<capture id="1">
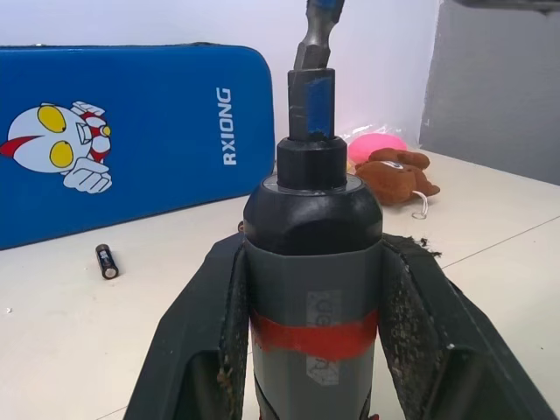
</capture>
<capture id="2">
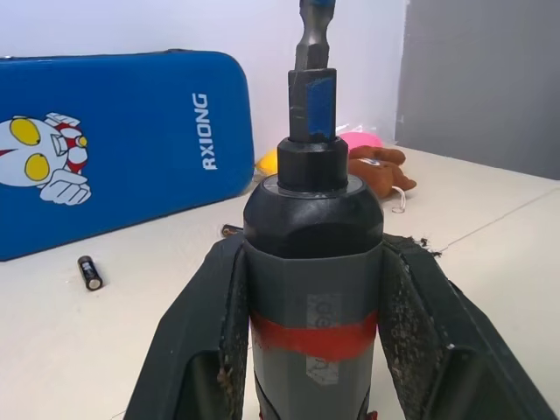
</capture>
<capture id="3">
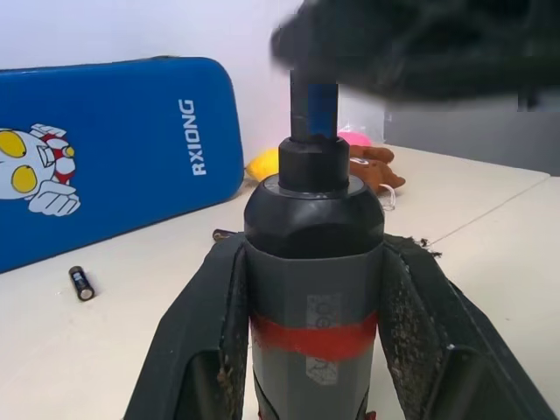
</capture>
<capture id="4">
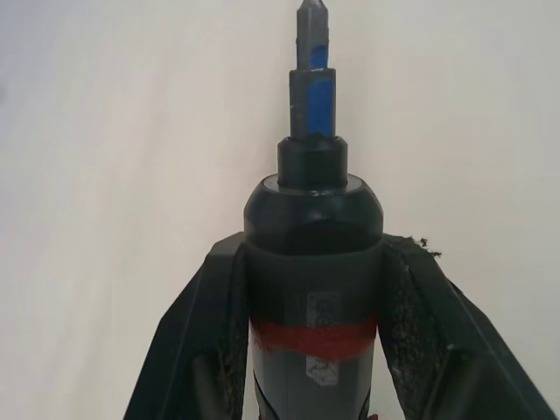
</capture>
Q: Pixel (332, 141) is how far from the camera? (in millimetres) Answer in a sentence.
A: From where the picture was taken, pixel (332, 141) is about 78 mm away.
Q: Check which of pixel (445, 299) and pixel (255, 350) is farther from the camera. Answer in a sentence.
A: Checking pixel (445, 299) against pixel (255, 350), the farther from the camera turns out to be pixel (255, 350).
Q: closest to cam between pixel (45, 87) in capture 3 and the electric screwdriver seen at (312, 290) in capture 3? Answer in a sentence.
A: Depth-wise, of pixel (45, 87) in capture 3 and the electric screwdriver seen at (312, 290) in capture 3, the nearer is the electric screwdriver seen at (312, 290) in capture 3.
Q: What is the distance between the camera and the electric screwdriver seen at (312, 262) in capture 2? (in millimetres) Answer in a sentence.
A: The range from the camera to the electric screwdriver seen at (312, 262) in capture 2 is 75 mm.
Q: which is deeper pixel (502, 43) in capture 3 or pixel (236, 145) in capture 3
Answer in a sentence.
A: Of pixel (502, 43) in capture 3 and pixel (236, 145) in capture 3, the more remote from the camera is pixel (236, 145) in capture 3.
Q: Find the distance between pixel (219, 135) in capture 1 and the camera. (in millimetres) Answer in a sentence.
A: From where the picture was taken, pixel (219, 135) in capture 1 is about 417 mm away.
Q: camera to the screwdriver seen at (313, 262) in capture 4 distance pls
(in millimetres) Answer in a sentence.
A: The distance between the lens and the screwdriver seen at (313, 262) in capture 4 is 74 mm.
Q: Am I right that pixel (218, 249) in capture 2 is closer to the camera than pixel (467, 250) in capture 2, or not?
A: Yes
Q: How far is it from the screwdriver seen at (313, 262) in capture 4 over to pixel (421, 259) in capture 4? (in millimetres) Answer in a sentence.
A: Taking depth into account, the screwdriver seen at (313, 262) in capture 4 and pixel (421, 259) in capture 4 are 23 mm apart.
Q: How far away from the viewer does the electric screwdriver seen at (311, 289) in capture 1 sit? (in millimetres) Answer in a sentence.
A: Along the camera's viewing axis, the electric screwdriver seen at (311, 289) in capture 1 is 78 mm out.
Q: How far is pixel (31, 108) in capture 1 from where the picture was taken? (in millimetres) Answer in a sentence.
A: Pixel (31, 108) in capture 1 has a depth from the camera of 312 mm.
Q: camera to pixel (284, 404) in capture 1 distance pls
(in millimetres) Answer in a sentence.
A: Looking through the camera, pixel (284, 404) in capture 1 is about 91 mm away.
